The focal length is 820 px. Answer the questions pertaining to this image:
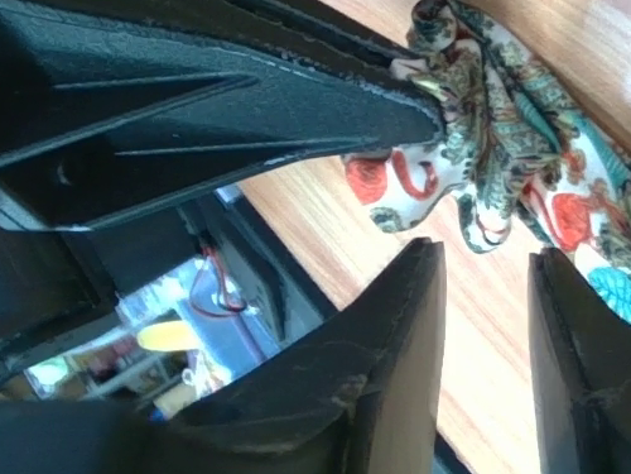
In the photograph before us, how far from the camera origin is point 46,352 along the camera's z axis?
457 mm

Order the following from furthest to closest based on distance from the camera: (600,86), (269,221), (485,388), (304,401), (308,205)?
(269,221), (308,205), (485,388), (600,86), (304,401)

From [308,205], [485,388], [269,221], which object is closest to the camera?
[485,388]

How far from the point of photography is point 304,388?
0.084 m

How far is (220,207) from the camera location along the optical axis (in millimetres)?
475

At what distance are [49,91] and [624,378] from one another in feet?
0.377

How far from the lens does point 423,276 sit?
0.124 meters

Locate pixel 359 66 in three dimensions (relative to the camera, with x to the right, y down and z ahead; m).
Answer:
(0.008, -0.030, 0.142)

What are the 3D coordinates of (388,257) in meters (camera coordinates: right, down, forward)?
(0.026, 0.007, 0.287)

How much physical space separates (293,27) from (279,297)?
32.3cm

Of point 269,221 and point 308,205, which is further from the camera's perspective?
point 269,221

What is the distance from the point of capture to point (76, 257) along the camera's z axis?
0.477 metres

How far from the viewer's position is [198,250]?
0.502 m

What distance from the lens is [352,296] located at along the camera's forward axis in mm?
355

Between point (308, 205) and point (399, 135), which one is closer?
point (399, 135)

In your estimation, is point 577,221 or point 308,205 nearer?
point 577,221

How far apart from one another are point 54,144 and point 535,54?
0.087 m

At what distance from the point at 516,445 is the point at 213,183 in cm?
16.3

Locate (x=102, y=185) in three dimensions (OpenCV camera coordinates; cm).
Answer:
(-4.0, -1.1, 17.0)

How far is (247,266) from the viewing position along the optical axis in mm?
463

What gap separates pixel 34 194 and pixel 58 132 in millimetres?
18

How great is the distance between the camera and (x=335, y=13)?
0.474 feet

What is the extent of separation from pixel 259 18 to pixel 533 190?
0.062m
